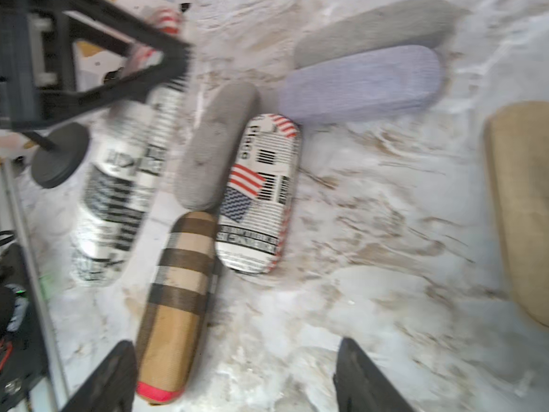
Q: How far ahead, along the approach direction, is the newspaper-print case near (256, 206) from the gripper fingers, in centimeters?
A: 20
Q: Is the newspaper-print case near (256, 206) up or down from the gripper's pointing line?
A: down
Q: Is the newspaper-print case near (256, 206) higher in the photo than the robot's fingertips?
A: yes
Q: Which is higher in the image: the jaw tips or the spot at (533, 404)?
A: the jaw tips
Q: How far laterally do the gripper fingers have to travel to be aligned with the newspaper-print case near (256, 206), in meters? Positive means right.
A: 0.02
